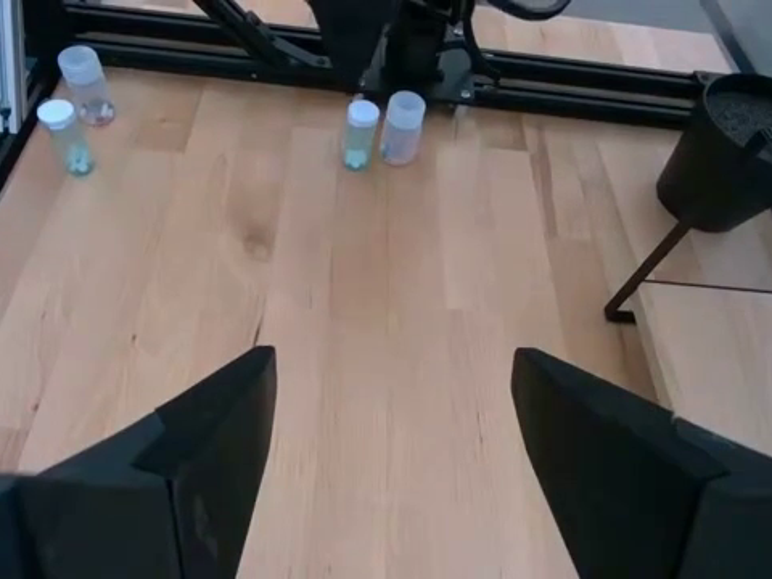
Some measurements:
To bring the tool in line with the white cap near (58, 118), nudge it left.
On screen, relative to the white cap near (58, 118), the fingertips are lower.
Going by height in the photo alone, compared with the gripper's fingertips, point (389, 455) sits lower.
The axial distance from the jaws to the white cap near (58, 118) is 33.8 centimeters.
